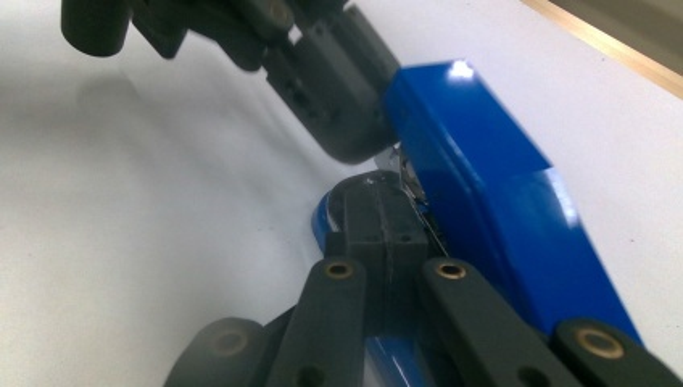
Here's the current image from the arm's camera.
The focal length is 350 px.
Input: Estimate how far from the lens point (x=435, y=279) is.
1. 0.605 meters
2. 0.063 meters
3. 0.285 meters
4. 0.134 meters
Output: 2
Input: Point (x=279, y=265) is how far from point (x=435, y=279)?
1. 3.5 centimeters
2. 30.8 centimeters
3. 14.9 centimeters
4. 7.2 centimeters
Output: 4
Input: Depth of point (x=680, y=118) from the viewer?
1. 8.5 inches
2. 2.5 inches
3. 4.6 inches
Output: 1
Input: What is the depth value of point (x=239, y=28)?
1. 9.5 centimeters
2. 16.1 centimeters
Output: 1
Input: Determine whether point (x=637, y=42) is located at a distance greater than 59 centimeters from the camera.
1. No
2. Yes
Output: 2
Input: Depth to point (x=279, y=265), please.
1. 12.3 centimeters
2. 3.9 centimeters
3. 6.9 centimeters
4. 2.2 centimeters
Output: 1
